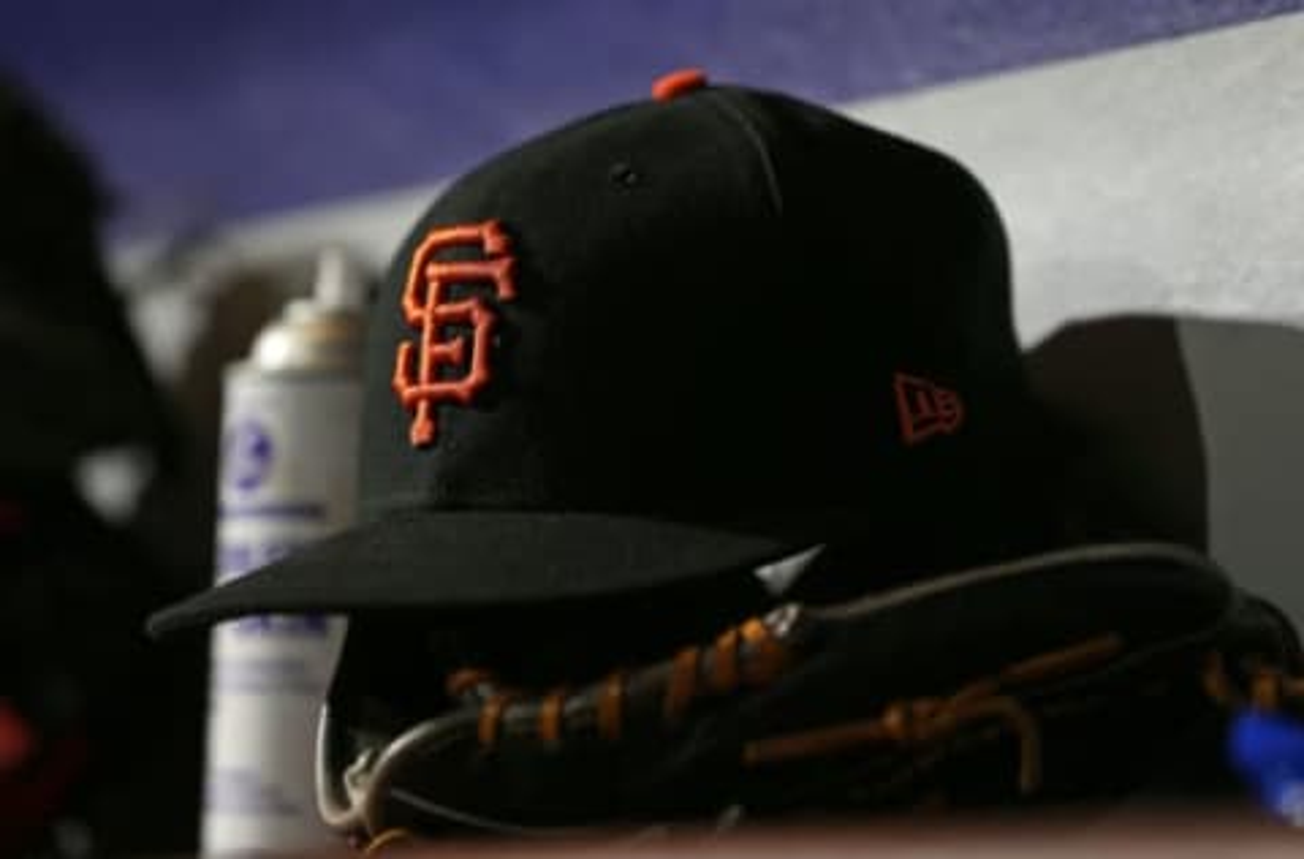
Physically, out of the orange sf logo at 444,316 and the curved bill of cap at 476,566, the larger is the curved bill of cap.
The distance between the lens and the orange sf logo at 444,316 is 0.686 m.
